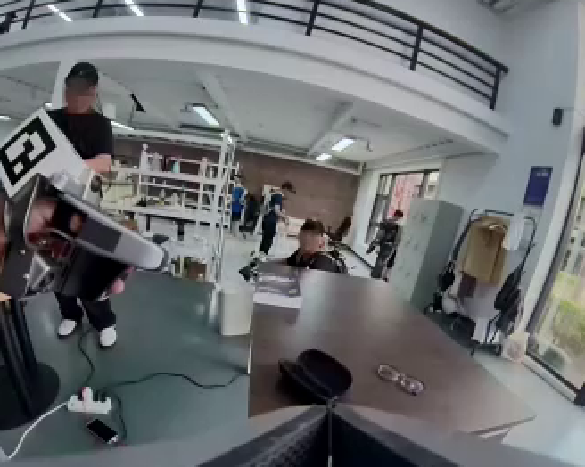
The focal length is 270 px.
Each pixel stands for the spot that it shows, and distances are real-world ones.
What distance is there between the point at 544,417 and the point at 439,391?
1946 mm

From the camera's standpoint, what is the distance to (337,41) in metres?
2.865

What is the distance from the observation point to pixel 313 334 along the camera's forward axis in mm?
843

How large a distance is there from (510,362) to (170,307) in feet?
11.962

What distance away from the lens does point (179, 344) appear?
77.52 inches

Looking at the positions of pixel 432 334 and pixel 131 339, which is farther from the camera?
pixel 131 339

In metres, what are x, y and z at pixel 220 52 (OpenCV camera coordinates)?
(-0.811, -1.986, 2.768)

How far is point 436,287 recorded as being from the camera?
3578mm

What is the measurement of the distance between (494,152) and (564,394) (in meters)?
2.950

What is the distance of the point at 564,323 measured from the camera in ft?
5.989

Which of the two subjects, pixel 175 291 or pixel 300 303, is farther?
pixel 175 291

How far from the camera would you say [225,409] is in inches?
54.98

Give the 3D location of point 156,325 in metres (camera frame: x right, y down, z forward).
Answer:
(-1.211, 0.760, 2.176)

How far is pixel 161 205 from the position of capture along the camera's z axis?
138.42 inches

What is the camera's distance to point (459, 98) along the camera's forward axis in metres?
2.717

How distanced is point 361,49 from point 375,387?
3.480 metres

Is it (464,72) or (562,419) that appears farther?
(464,72)

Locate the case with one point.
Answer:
(313, 373)
